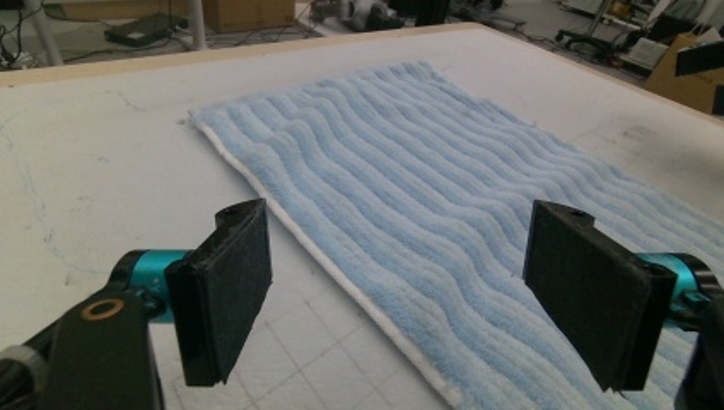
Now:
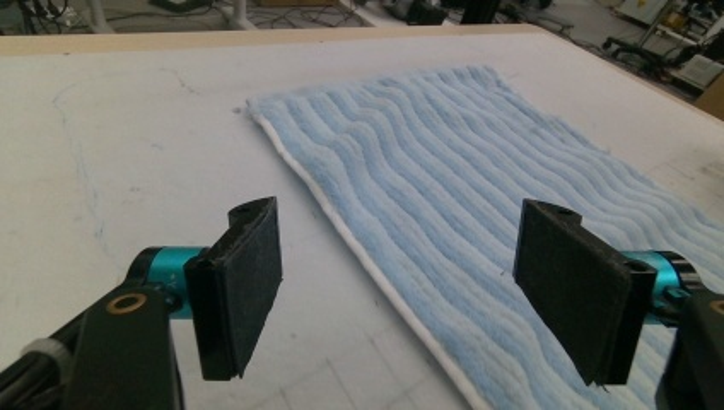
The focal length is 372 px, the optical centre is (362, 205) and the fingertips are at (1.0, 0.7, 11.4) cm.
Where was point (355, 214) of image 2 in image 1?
[292, 199]
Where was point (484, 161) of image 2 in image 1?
[416, 143]
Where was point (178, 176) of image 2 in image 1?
[125, 184]
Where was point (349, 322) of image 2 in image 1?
[285, 289]
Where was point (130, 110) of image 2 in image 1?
[77, 130]
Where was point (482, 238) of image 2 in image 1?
[413, 209]
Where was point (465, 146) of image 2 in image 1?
[398, 132]
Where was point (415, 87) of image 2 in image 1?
[351, 85]
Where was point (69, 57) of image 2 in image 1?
[13, 89]
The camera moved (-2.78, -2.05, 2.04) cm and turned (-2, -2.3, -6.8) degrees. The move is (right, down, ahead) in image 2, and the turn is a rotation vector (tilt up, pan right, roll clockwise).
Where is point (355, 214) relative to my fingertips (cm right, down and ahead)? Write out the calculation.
Same point in image 1: (292, 199)
Lens distortion: small
With the camera's turn undone = (292, 199) rotated by (2, 2.3, 6.8) degrees = (309, 179)
Shift in x = 309 - 355 = -46 px
Pixels from centre = 309 - 362 = -53 px
Depth = (focal length * move right - pixels from centre * move ahead) / shift = (372 * (-2.78) - (-53) * 2.04) / (-46) = (-1034.16 - (-108.12)) / (-46) = -926.04 / (-46) = 20.1 cm
Right of the camera = (x - centre x) * depth / focal length = (355 - 362) * 20.1 / 372 = -0.4 cm
Down from the camera = (y - centre y) * depth / focal length = (214 - 205) * 20.1 / 372 = 0.5 cm
Offset = (right, down, depth) - fingertips = (-0.4, 0.5, 20.1) - (1.0, 0.7, 11.4) = (-1.4, -0.2, 8.7) cm
Between the fingers? no
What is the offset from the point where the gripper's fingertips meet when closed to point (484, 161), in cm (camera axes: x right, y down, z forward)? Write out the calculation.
Same point in image 1: (416, 143)
Lens distortion: small
With the camera's turn undone = (416, 143) rotated by (2, 2.3, 6.8) degrees = (440, 137)
Shift in x = 440 - 484 = -44 px
Pixels from centre = 440 - 362 = 78 px
Depth = (focal length * move right - pixels from centre * move ahead) / shift = (372 * (-2.78) - 78 * 2.04) / (-44) = (-1034.16 - 159.12) / (-44) = -1193.28 / (-44) = 27.1 cm
Right of the camera = (x - centre x) * depth / focal length = (484 - 362) * 27.1 / 372 = 8.9 cm
Down from the camera = (y - centre y) * depth / focal length = (161 - 205) * 27.1 / 372 = -3.2 cm
Offset = (right, down, depth) - fingertips = (8.9, -3.2, 27.1) - (1.0, 0.7, 11.4) = (7.9, -3.9, 15.7) cm
Between the fingers? no
